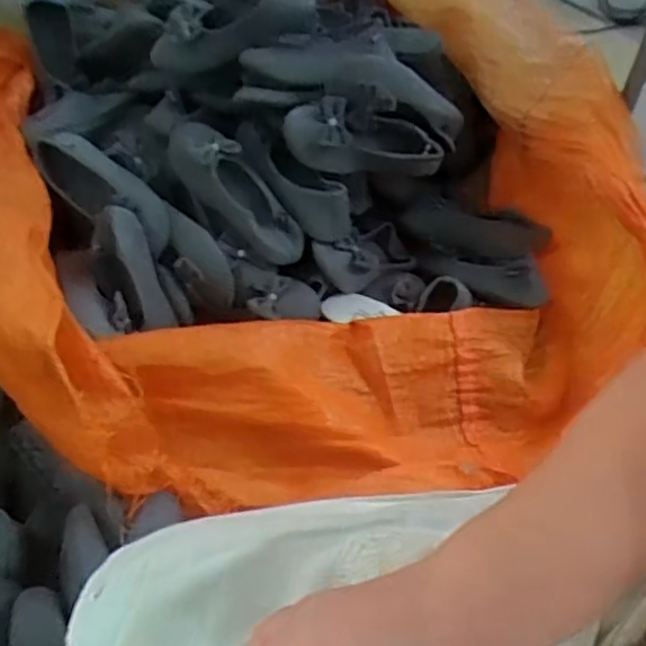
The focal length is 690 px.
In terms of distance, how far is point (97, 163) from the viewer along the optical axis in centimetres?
100.6

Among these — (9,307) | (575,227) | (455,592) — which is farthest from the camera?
(575,227)

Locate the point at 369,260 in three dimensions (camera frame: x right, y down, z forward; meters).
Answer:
(0.068, -0.091, 0.995)

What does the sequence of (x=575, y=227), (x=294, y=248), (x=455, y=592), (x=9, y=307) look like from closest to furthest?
(x=455, y=592), (x=9, y=307), (x=294, y=248), (x=575, y=227)

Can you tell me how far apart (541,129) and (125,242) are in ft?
2.10

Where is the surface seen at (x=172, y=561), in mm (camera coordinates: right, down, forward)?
(-79, 125, 359)

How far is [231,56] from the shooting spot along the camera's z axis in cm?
111.2

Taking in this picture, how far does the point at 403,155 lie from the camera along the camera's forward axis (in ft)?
3.29

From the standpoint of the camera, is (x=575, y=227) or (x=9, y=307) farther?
(x=575, y=227)

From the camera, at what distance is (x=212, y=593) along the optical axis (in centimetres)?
34.2

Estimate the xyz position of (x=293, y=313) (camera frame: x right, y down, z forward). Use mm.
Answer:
(-41, -13, 950)

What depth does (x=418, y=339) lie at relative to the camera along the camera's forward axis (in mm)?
894

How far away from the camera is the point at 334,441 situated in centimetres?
82.5

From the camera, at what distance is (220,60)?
1122 millimetres

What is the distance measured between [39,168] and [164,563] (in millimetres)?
785

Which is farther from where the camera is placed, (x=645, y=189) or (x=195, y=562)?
(x=645, y=189)

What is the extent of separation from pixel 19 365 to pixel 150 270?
0.928 feet

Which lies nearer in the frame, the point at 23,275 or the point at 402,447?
the point at 23,275

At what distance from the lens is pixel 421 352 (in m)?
0.90

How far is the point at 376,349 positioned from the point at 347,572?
540 mm

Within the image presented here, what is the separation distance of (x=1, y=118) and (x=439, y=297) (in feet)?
2.54

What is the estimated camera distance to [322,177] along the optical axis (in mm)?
1012

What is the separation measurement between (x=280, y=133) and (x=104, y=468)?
1.860ft
